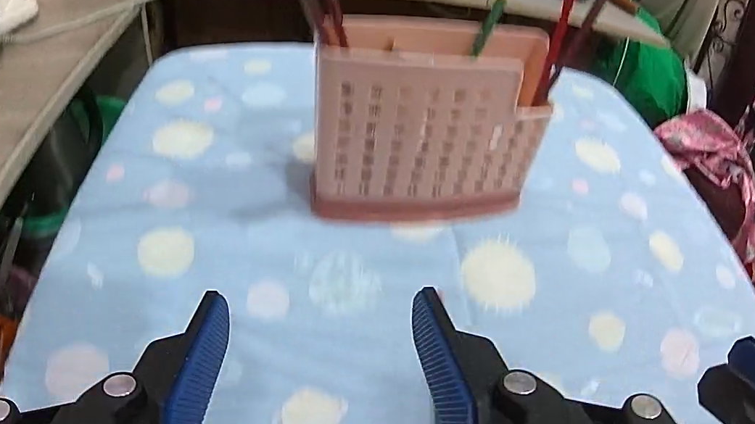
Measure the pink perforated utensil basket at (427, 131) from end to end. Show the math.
Physical size ≈ 15.8 cm
Endpoints: (429, 219), (436, 19)
Size in pixels = √((436 - 429)² + (219 - 19)²) = 200 px
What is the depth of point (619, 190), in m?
0.39
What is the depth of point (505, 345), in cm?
27.6
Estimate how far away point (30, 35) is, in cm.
46.4
